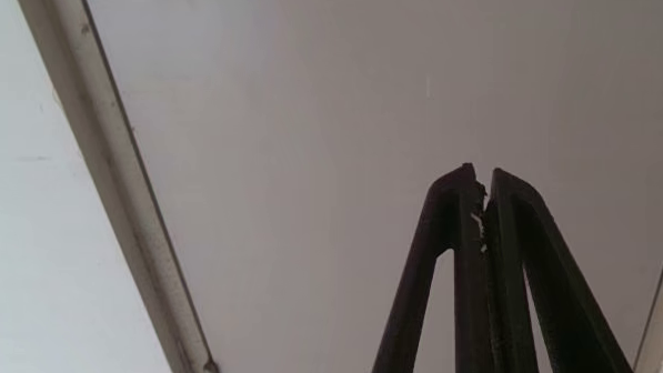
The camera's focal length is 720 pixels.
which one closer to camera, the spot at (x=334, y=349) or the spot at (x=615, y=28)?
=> The nearer one is the spot at (x=615, y=28).
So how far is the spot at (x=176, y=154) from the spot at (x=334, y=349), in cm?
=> About 30.5 cm apart.
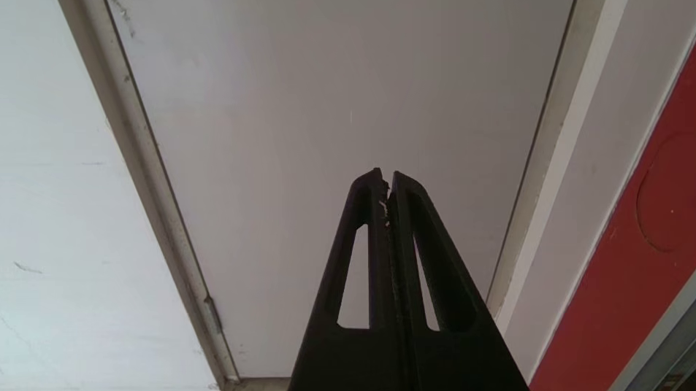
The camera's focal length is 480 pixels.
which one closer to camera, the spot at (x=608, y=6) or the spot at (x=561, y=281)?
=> The nearer one is the spot at (x=608, y=6).
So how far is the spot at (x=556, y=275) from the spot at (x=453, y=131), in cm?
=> About 31.8 cm apart.
